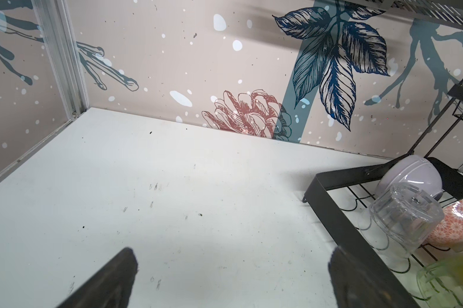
Should the TCP slide left or right to align with the pink-patterned bowl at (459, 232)?
1: left 2: right
Answer: 2
Should the TCP slide left or right to align with the dish rack at (325, 193)?
1: right 2: left
Answer: 1
How far ahead along the tool axis is the pink-patterned bowl from the TCP?
1: 16 cm 2: 24 cm
Answer: 1
Question for the scene: gripper goes 10 cm ahead in its facing direction — is the dish rack at (325, 193) still beyond it?
1: Yes 2: No
Answer: 1
